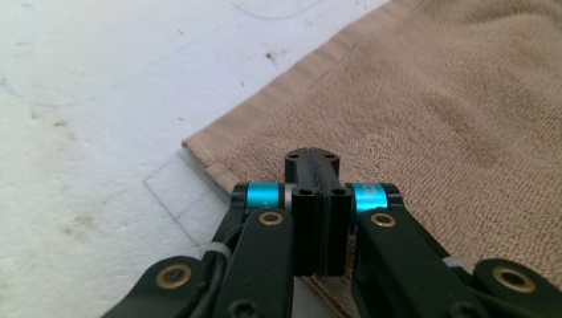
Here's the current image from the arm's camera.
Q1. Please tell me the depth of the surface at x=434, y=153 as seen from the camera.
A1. That's 5.2 in.

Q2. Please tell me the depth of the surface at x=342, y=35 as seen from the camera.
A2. That's 7.2 in.

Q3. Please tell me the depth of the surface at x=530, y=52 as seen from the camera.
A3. That's 7.4 in.

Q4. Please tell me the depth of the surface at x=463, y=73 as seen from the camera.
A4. That's 6.8 in.

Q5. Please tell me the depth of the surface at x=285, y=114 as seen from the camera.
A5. That's 5.7 in.

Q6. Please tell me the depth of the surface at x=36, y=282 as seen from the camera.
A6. That's 4.2 in.

